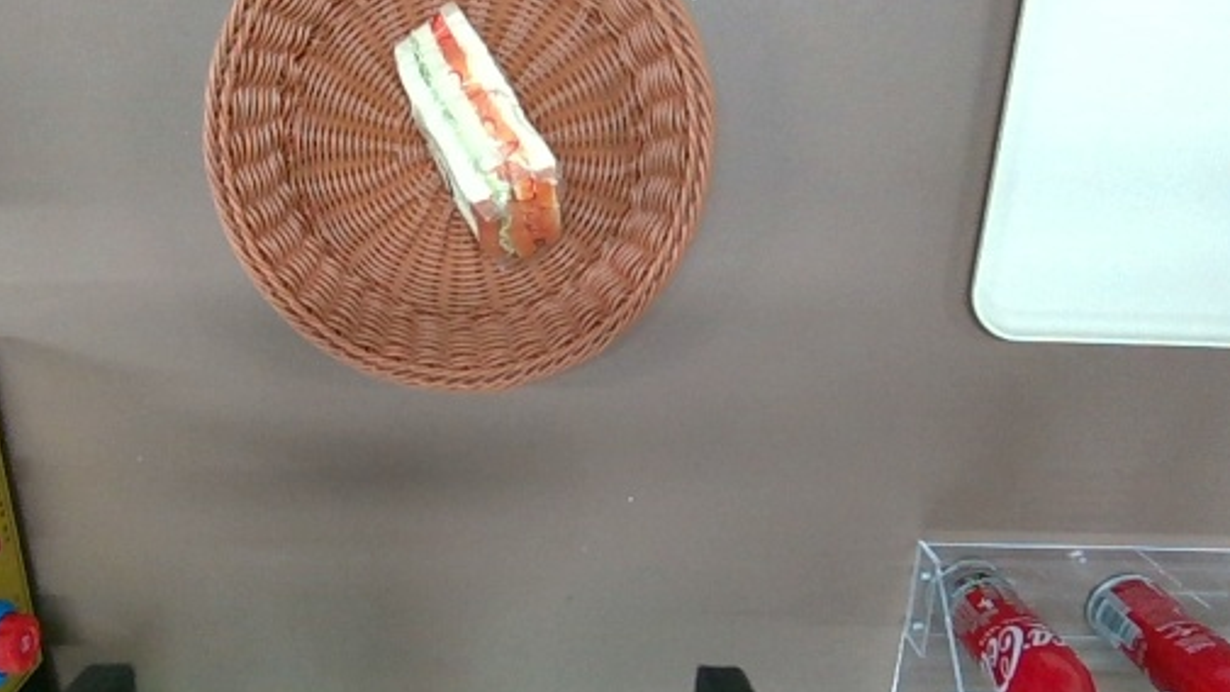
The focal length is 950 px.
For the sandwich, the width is 5.2 cm.
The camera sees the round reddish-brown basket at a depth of 59.0 cm.
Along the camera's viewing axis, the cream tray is 56.9 cm out.
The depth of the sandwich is 48.6 cm.
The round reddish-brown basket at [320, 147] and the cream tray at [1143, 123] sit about 50.3 cm from each other.
